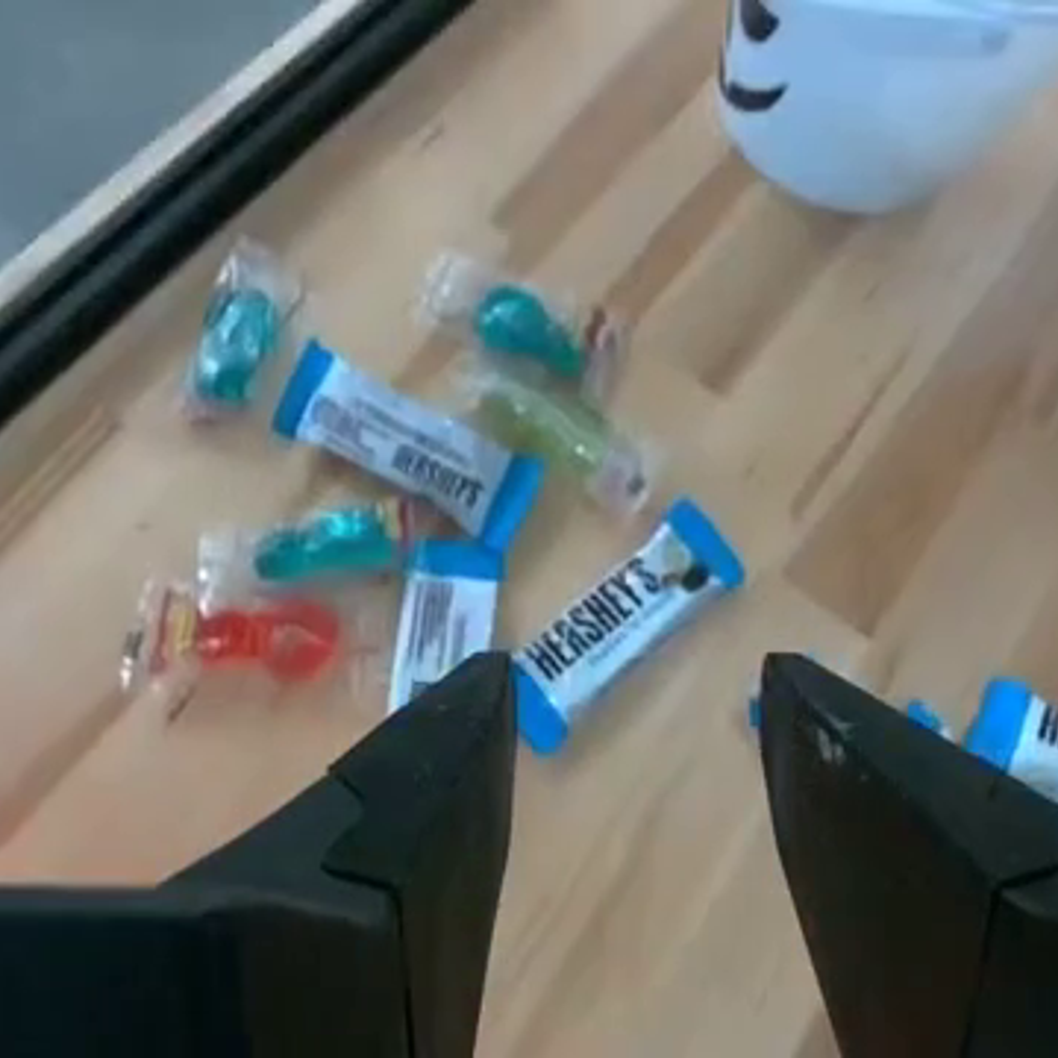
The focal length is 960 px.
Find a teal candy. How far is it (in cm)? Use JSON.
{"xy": [518, 327], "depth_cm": 34.3}
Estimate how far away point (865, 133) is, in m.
0.338
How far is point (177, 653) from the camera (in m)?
0.291
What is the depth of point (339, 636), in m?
0.303
